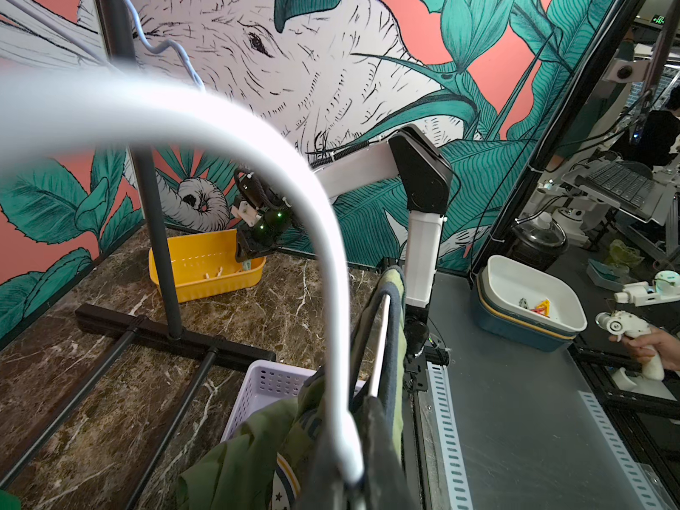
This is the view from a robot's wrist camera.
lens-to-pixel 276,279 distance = 77 centimetres.
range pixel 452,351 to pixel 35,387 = 80 centimetres.
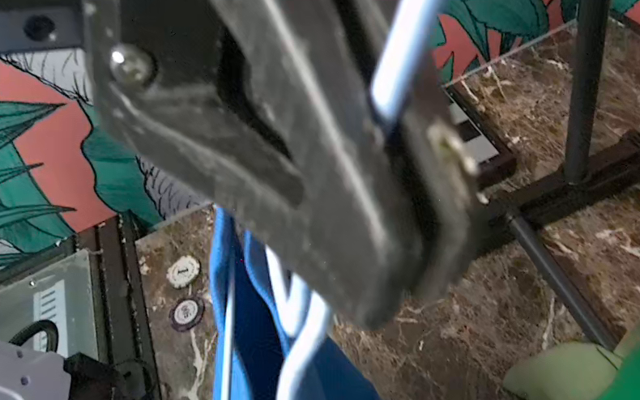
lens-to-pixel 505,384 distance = 48 centimetres.
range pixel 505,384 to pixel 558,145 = 28 centimetres.
